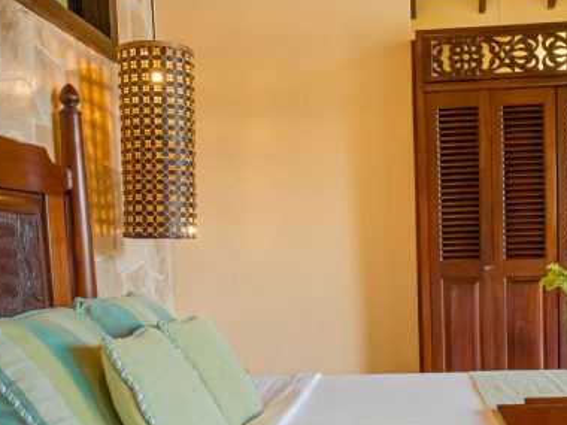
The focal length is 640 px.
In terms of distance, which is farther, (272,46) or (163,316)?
(272,46)

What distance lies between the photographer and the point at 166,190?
9.09 ft

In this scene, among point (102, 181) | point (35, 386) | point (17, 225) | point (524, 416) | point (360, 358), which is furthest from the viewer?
point (360, 358)

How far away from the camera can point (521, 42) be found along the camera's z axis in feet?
10.9

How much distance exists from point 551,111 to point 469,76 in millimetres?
448

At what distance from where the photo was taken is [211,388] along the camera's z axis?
160cm

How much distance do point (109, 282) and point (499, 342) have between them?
1932mm

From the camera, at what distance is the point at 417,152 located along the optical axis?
10.9 ft

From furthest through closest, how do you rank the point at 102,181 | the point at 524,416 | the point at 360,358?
1. the point at 360,358
2. the point at 102,181
3. the point at 524,416

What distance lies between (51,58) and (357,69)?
164 cm

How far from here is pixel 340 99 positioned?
360 centimetres

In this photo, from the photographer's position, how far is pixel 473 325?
125 inches

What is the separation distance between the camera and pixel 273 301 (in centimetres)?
355

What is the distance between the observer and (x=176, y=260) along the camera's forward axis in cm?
365

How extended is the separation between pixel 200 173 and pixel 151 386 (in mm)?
2456

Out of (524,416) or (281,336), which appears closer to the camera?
(524,416)

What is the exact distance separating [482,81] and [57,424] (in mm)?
2771

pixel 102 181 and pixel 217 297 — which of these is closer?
pixel 102 181

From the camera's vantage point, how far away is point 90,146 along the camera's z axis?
2840 mm

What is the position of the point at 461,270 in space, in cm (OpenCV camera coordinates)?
(93, 31, 322)

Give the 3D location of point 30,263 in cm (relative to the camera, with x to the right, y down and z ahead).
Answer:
(-77, 17, 203)

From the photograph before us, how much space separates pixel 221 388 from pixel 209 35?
99.5 inches

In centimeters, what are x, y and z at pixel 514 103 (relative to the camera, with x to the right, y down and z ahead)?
(117, -53, 328)
